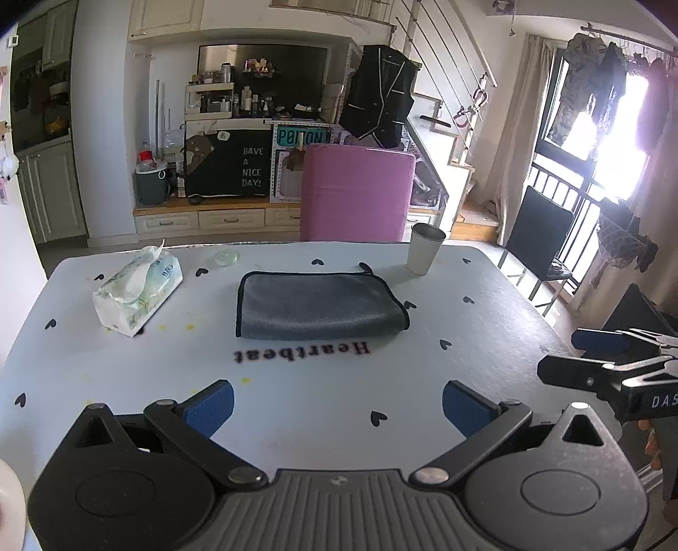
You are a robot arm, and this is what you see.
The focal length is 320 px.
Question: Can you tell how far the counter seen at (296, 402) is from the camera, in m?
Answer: 0.43

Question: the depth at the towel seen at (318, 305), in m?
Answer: 0.58

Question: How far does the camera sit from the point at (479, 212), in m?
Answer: 2.86

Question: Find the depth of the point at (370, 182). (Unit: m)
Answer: 1.97

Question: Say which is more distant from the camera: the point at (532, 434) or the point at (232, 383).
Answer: point at (232, 383)

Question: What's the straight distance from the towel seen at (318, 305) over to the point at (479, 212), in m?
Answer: 2.87

